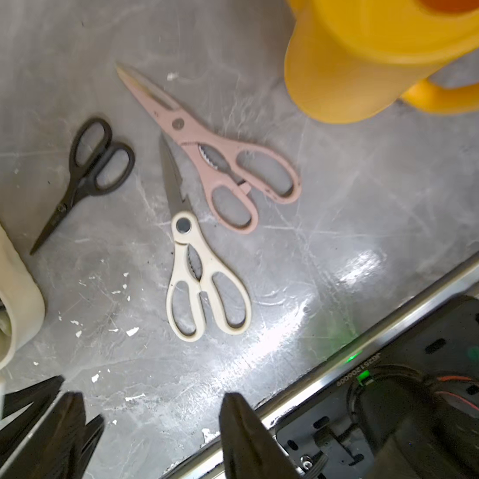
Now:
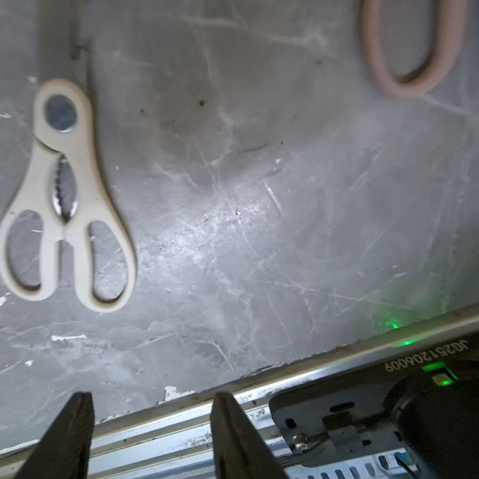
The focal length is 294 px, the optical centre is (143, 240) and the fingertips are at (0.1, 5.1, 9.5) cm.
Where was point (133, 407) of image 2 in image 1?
[185, 452]
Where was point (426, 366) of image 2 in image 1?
[359, 375]
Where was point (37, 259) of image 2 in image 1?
[112, 346]
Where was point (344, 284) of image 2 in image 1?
[283, 330]
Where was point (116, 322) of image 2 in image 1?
[160, 381]
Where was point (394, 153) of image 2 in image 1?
[269, 253]
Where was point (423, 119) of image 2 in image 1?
[274, 236]
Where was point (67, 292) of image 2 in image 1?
[130, 364]
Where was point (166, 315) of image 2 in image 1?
[187, 370]
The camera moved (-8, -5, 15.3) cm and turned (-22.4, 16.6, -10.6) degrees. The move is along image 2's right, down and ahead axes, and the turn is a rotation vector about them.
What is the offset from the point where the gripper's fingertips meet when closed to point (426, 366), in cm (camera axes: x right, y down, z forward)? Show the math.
Match in image 1: (359, 375)
Lens distortion: small
With the camera's turn undone = (359, 375) rotated by (22.4, -16.6, 10.6) degrees = (222, 265)
Shift in x = 222 − 426 = -204 px
Pixels from centre = 222 − 143 = 79 px
Depth = (focal length × move right − pixels from centre × move ahead) ÷ shift = (294 × (-8) − 79 × 15.3) ÷ (-204) = (-2352 − 1208.7) ÷ (-204) = -3560.7 ÷ (-204) = 17.5 cm
Right of the camera ≈ 16.9 cm
Down from the camera ≈ 7.0 cm
From the fingertips = (right, down, depth) − fingertips = (16.9, 7.0, 17.5) − (0.1, 5.1, 9.5) = (16.8, 1.9, 8.0) cm
Between the fingers? no
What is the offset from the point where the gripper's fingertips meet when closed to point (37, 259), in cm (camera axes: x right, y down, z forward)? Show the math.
Match in image 1: (112, 346)
Lens distortion: small, but non-square pixels can throw off triangulation
Estimated depth ≈ 19.4 cm
Right of the camera ≈ -7.1 cm
Down from the camera ≈ 1.1 cm
From the fingertips = (right, down, depth) − fingertips = (-7.1, 1.1, 19.4) − (0.1, 5.1, 9.5) = (-7.2, -4.0, 9.9) cm
Between the fingers? no
